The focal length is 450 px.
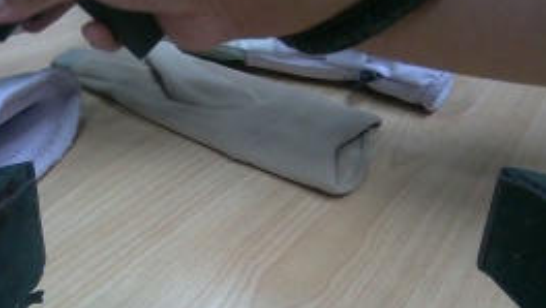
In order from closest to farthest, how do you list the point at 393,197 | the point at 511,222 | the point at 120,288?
1. the point at 511,222
2. the point at 120,288
3. the point at 393,197

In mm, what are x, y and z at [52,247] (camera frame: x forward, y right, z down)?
(177, -92, 39)

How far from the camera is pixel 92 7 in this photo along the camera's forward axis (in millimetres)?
213

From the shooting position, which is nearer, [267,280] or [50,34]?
[267,280]

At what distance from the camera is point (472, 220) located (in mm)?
212

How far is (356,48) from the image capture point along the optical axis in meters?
0.206

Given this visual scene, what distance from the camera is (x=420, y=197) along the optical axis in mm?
224

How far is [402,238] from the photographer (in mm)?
198

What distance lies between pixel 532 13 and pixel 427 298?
0.364 ft

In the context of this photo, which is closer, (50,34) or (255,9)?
(255,9)

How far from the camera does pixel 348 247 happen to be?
0.191 meters

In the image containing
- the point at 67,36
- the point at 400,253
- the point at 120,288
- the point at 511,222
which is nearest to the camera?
the point at 511,222

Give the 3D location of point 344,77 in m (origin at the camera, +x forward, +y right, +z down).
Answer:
(0.321, 0.048, -0.053)

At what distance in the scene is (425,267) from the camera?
0.607ft

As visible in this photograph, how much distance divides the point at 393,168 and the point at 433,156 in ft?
0.093

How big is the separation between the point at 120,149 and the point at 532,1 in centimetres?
19.8

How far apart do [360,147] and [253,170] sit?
0.200 ft

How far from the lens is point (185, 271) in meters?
0.172

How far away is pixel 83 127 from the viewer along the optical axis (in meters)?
0.262

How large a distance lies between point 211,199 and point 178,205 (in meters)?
0.016

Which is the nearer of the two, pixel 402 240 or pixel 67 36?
pixel 402 240

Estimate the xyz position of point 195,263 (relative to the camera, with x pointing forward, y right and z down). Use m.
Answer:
(0.176, -0.031, 0.044)

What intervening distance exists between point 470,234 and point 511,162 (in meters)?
0.074
